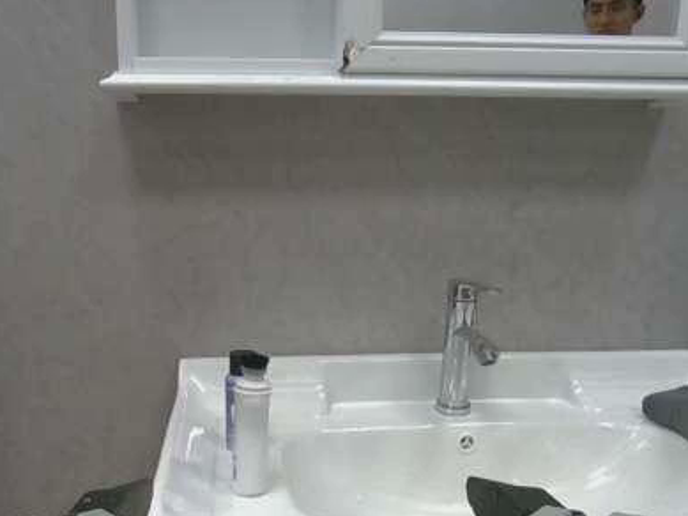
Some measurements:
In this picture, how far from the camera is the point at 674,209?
1.094 meters

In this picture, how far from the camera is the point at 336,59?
0.896 meters

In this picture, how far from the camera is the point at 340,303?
1.019 meters

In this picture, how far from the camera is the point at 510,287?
1.061 meters

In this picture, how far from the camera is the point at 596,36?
0.942 meters

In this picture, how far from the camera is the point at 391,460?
0.914 meters

